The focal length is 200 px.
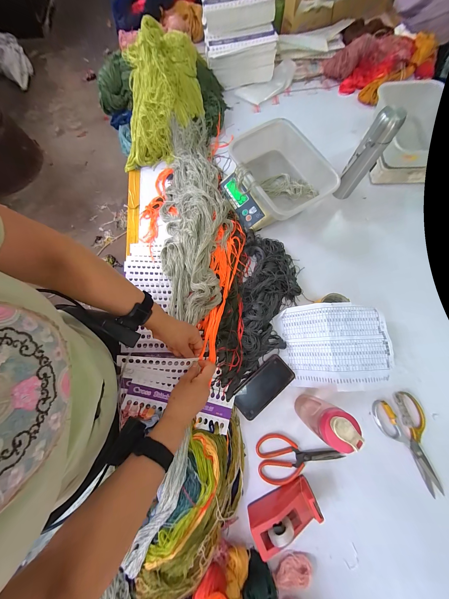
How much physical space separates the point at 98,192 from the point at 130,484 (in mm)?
1776

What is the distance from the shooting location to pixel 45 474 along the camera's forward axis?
17.1 centimetres

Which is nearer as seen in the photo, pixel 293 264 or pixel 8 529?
pixel 8 529

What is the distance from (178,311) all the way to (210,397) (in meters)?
0.229

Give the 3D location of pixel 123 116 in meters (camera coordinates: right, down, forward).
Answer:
(-0.340, -0.615, 0.680)

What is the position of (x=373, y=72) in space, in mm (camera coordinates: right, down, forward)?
(563, -859, 769)

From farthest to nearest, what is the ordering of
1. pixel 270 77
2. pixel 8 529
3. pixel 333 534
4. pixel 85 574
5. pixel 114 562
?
pixel 270 77, pixel 333 534, pixel 114 562, pixel 85 574, pixel 8 529

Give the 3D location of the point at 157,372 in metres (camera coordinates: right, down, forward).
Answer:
(-0.149, 0.162, 0.450)

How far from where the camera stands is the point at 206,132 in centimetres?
70.5

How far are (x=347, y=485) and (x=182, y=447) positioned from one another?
0.414m

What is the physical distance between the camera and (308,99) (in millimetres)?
796

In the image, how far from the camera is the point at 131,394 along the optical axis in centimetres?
43.8

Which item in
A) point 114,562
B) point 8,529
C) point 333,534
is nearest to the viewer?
point 8,529

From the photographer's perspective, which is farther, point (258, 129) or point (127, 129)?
point (127, 129)

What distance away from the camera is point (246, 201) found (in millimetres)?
626

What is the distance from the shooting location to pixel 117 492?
0.906 ft

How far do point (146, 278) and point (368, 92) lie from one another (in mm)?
1062

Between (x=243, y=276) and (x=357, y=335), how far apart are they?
13.00 inches

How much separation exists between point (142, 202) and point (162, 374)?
1.809ft

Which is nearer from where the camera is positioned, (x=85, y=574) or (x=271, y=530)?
(x=85, y=574)

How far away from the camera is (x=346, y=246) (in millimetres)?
667

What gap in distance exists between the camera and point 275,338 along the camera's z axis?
1.861 feet

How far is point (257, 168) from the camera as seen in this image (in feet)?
2.073
